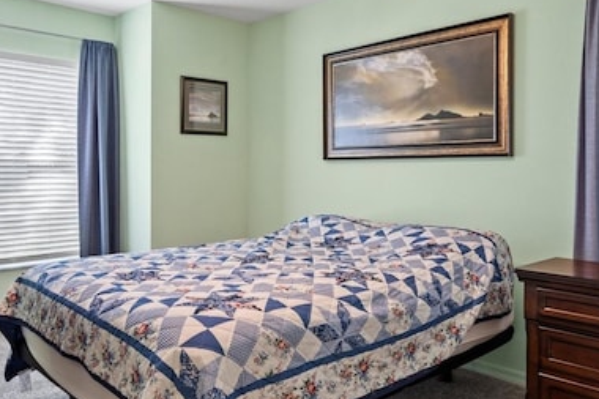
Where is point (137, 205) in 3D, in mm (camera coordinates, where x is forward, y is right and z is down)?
(4400, -1365, 50)

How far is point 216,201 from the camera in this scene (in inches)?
185

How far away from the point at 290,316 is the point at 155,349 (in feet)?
1.66

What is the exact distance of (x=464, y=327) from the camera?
2.62m

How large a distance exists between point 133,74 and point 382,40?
2115mm

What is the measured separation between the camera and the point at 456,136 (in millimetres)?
3403

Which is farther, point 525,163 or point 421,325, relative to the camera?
point 525,163

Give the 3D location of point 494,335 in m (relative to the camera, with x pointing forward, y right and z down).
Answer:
(2.99, 1.09, 0.76)

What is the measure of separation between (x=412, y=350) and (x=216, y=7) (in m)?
3.27

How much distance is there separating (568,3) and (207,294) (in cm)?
250

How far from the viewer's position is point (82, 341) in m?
2.06

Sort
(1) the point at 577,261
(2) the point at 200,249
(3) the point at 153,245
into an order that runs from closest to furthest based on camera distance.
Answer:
1. (1) the point at 577,261
2. (2) the point at 200,249
3. (3) the point at 153,245

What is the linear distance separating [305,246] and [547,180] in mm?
1529

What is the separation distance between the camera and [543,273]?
234cm

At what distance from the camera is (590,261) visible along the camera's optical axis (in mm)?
2676

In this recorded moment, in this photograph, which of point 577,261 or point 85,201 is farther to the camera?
point 85,201

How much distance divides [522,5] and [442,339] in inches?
79.4

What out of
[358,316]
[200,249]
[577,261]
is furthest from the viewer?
[200,249]

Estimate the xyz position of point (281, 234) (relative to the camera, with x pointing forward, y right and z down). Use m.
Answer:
(3.74, -0.13, 0.24)

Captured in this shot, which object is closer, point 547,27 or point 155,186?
point 547,27

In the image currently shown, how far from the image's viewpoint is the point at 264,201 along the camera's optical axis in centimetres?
481

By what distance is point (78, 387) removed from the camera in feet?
7.11

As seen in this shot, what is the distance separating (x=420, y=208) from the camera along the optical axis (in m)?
3.62
